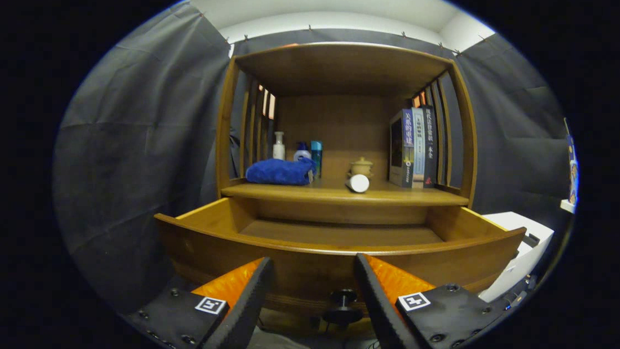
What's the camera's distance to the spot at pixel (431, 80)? 39.7 cm
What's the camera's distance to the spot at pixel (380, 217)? 48.2 cm
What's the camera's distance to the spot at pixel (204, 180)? 94.1 cm
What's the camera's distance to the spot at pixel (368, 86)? 56.4 cm
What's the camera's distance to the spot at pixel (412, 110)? 43.7 cm
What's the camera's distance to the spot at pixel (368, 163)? 58.9 cm
